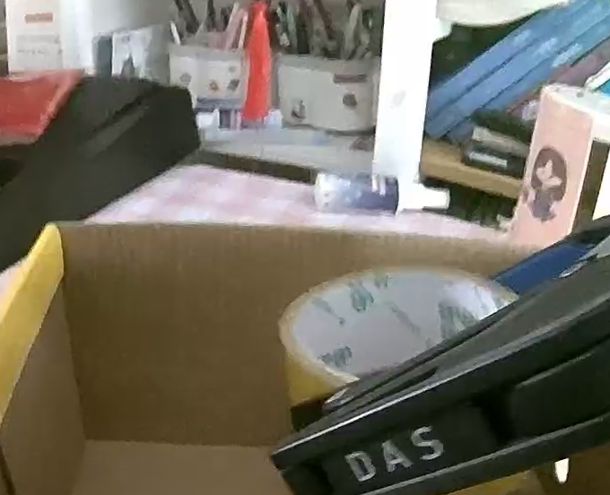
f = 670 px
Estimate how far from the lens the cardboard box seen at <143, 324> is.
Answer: As far as I can tell, the cardboard box seen at <143, 324> is 27.9 cm from the camera.
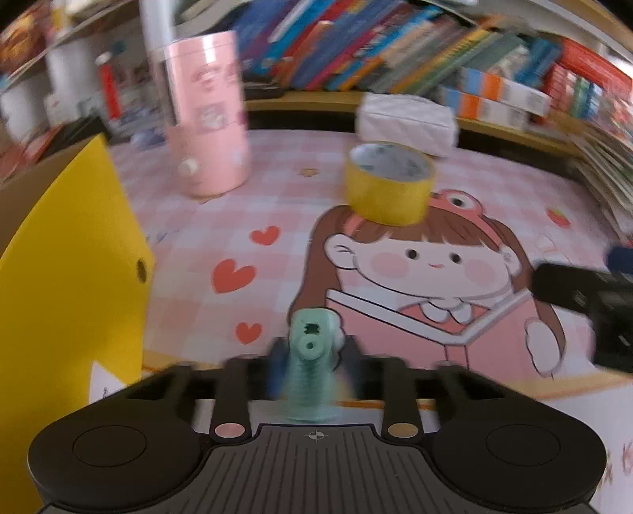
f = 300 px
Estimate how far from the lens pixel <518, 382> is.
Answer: As far as I can tell, pixel <518, 382> is 14.5 cm from the camera.
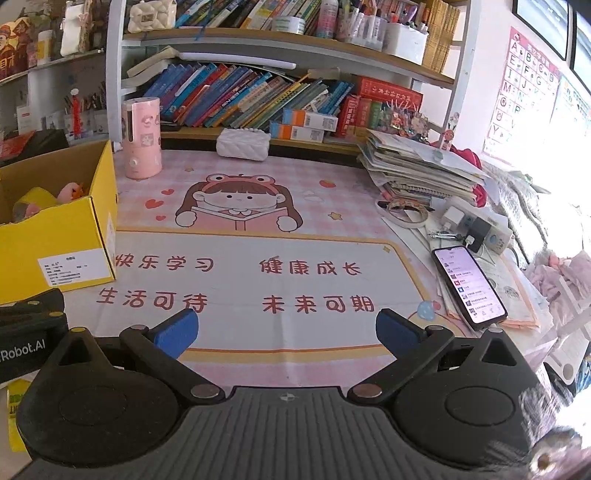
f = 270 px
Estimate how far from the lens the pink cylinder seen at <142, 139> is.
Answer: As far as I can tell, the pink cylinder seen at <142, 139> is 45.5 cm from the camera.
